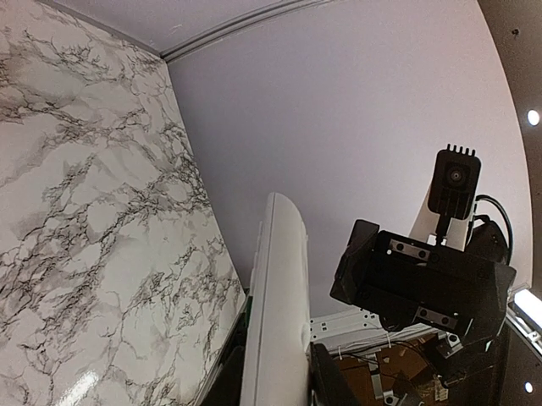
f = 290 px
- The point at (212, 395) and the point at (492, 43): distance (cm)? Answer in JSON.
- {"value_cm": 98.4}
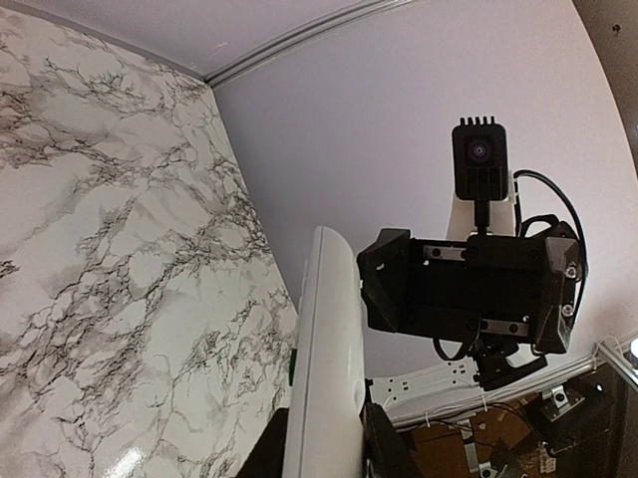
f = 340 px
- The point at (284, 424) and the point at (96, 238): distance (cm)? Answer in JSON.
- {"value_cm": 33.9}
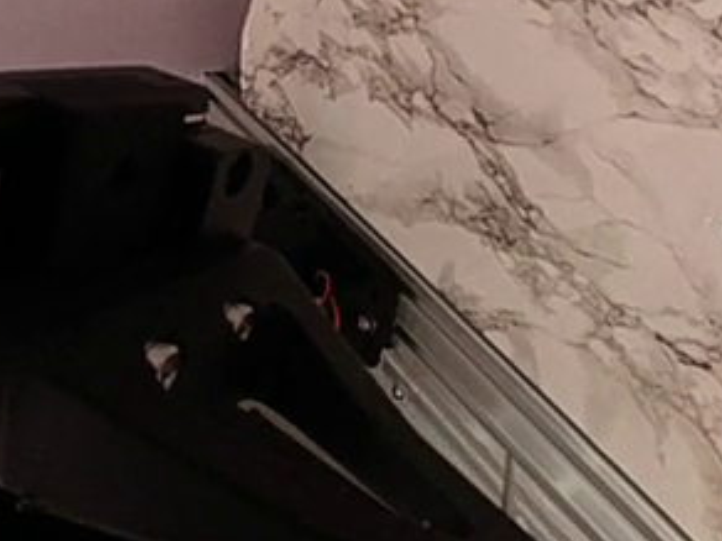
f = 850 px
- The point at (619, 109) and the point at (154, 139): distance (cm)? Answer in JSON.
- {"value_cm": 25.7}
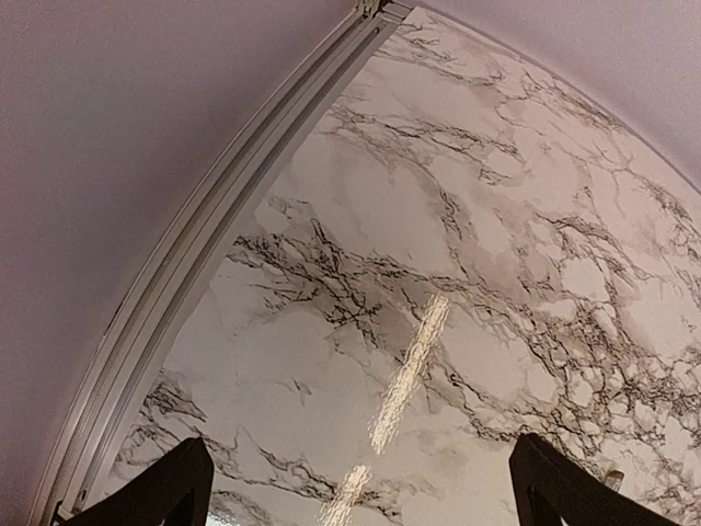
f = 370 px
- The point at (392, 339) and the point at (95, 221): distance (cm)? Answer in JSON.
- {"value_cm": 20.8}
